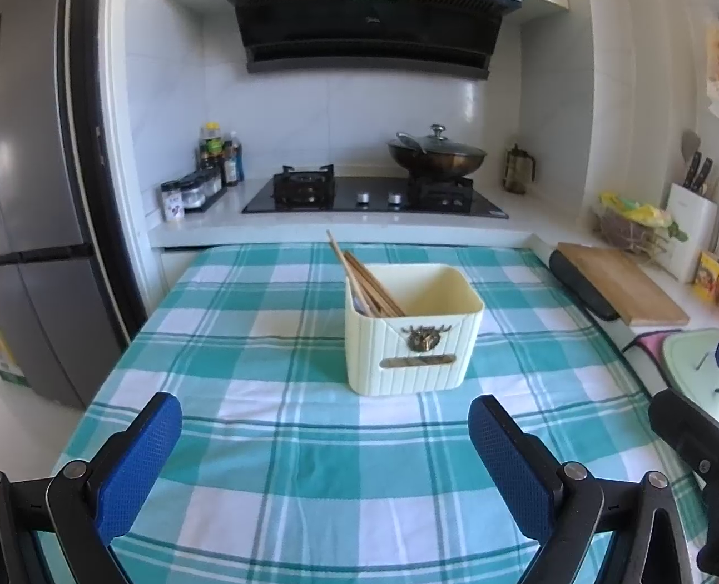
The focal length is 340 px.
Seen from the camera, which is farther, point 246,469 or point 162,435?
point 246,469

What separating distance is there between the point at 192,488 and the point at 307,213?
0.713 m

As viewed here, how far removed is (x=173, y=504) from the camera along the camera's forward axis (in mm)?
268

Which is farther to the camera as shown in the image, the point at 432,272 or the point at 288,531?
the point at 432,272

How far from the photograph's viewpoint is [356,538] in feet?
0.867

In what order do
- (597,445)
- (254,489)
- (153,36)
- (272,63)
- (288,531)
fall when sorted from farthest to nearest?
(272,63)
(153,36)
(597,445)
(254,489)
(288,531)

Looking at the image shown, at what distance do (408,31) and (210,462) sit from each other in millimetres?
1244

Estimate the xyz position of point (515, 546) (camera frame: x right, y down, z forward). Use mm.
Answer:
(163, 248, 245)

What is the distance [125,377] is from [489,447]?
0.510 m

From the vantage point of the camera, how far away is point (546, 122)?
99.1cm

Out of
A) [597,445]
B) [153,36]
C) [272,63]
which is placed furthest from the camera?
[272,63]

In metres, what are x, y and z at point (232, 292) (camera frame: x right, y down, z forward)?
(-0.244, 0.000, 0.633)

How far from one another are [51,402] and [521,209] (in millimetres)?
2159

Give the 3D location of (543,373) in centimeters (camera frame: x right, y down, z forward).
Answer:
(28.4, 12.1, 46.4)

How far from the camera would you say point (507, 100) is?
1.143 metres

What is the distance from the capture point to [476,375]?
1.520 feet

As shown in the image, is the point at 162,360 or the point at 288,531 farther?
the point at 162,360

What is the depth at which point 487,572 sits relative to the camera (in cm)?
22.4

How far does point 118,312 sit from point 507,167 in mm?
1455

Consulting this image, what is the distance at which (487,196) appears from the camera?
111.7 cm

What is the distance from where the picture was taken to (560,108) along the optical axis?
0.891 m

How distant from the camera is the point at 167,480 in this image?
0.953ft

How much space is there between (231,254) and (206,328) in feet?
0.935
